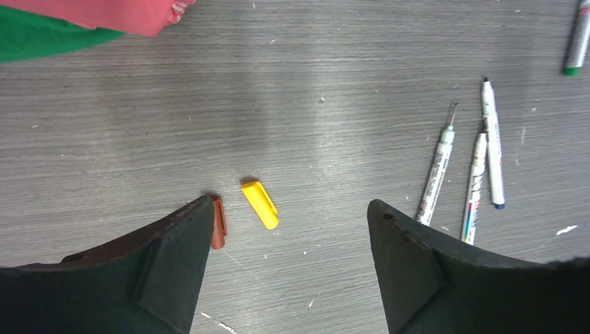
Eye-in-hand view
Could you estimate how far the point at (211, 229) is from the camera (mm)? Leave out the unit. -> 146
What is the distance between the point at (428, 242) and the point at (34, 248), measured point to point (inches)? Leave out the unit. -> 9.9
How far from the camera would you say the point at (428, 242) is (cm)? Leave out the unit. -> 8.8
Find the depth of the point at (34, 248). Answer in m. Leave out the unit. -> 0.206
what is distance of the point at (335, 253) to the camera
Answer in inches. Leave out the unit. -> 10.6
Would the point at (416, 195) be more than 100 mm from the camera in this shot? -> yes
